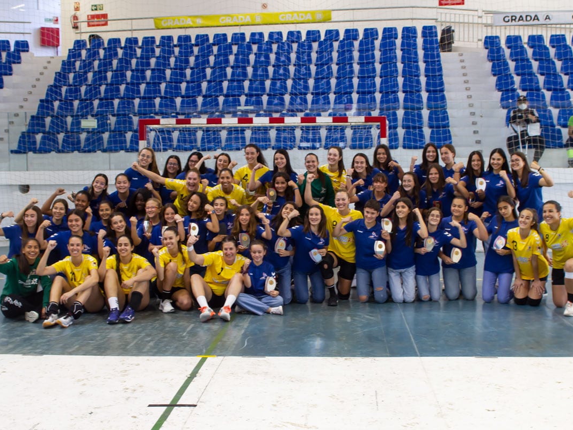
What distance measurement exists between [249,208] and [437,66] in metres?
9.06

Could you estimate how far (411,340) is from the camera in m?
4.81

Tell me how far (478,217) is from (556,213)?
33.4 inches

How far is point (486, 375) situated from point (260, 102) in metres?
9.62

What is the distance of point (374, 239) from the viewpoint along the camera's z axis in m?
6.09

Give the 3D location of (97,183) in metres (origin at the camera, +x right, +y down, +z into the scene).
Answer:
(-2.33, -0.39, 6.68)

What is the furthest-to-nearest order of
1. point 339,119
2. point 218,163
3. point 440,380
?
point 339,119 → point 218,163 → point 440,380

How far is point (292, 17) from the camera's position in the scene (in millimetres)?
14976

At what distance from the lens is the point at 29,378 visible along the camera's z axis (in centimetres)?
403

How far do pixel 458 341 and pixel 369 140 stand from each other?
5.82m

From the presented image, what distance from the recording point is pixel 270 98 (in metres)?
12.6

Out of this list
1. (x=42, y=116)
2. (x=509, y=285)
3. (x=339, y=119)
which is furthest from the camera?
(x=42, y=116)

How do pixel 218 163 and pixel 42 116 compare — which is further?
pixel 42 116

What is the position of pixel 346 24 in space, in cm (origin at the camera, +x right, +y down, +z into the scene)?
(180, -573, 1624)

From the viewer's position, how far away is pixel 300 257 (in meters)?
6.17

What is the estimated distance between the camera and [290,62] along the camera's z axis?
13.7m

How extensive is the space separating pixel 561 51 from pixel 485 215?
9977 mm

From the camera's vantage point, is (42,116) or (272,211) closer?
(272,211)

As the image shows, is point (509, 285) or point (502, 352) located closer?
point (502, 352)

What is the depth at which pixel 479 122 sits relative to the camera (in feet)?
33.4

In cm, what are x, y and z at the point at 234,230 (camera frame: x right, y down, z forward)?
(-59, 17, 608)

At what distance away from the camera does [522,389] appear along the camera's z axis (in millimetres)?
3681

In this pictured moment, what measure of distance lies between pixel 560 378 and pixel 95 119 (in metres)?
9.54
